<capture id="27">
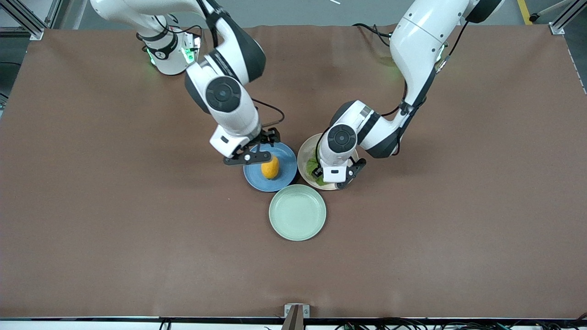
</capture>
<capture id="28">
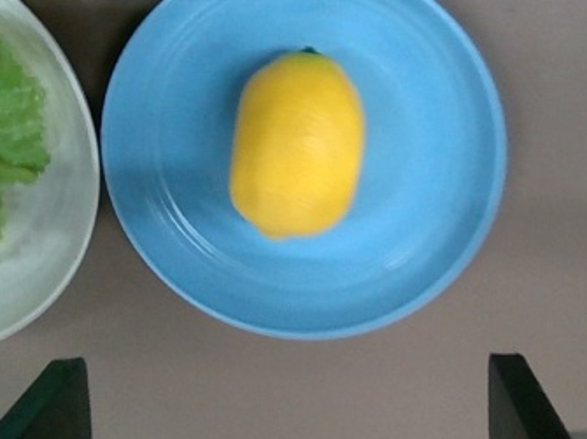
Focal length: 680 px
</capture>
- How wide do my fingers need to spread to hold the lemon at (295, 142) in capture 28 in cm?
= 5.7
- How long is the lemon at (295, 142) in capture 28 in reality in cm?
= 8.4
